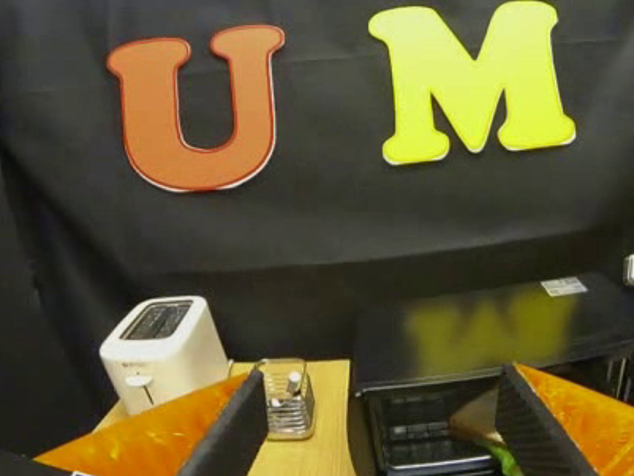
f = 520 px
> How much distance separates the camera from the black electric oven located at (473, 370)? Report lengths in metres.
Maybe 0.397 m.
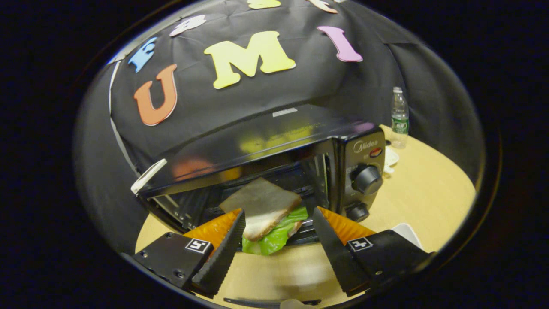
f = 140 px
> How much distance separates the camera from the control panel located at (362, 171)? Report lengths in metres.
Maybe 0.120 m.
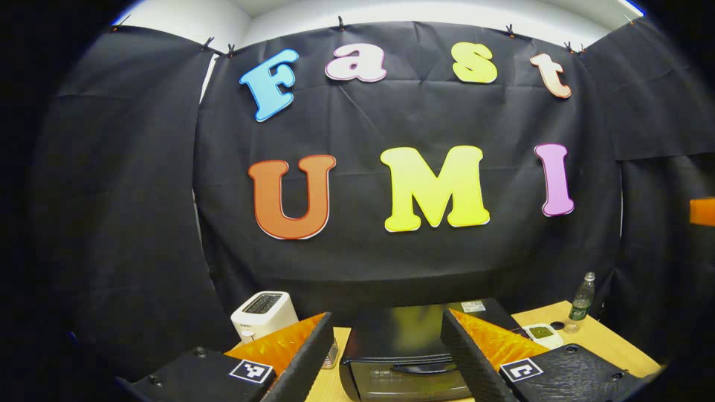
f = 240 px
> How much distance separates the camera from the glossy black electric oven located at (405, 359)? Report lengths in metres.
Maybe 0.258 m.
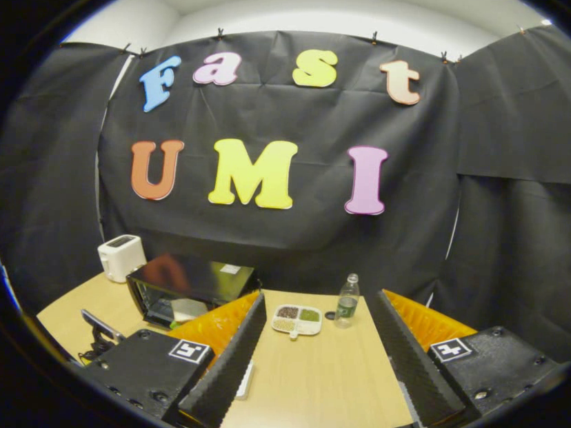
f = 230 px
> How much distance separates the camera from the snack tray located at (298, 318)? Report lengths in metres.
Maybe 0.628 m.
